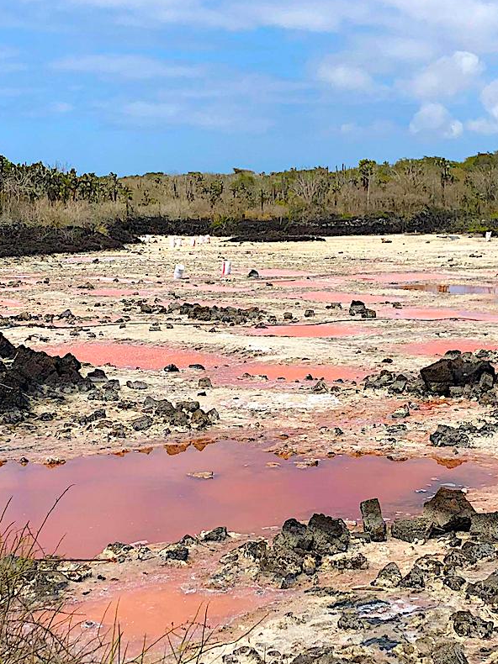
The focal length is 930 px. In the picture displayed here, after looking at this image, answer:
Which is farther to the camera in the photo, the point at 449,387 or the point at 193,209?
the point at 193,209

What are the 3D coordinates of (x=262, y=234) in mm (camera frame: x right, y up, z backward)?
(730, 5064, -48768)

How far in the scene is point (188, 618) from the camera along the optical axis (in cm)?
535

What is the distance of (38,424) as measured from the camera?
995cm

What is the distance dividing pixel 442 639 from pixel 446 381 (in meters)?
6.56

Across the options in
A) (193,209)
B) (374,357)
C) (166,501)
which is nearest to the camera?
(166,501)

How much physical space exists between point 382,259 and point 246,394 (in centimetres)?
2429

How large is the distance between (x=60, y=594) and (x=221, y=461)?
3308mm

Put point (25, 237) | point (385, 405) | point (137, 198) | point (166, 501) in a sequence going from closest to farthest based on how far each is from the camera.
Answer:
point (166, 501)
point (385, 405)
point (25, 237)
point (137, 198)

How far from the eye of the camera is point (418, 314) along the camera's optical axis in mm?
19144

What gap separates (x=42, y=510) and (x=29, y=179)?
5398 centimetres

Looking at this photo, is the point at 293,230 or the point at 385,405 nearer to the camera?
the point at 385,405

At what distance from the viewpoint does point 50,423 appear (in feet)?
32.8

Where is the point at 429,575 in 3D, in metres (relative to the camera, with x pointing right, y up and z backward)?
(1.14, -1.53, -5.76)

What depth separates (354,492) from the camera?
780cm

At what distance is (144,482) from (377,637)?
367 cm

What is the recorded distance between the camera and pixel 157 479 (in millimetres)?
8308

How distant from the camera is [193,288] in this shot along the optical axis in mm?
24778

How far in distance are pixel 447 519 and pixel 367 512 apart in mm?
592

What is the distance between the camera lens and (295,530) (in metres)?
6.39

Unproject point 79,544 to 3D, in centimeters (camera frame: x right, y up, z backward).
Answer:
(-124, -155, -676)

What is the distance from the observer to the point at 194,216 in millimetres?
64597

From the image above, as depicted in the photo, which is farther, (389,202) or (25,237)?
(389,202)
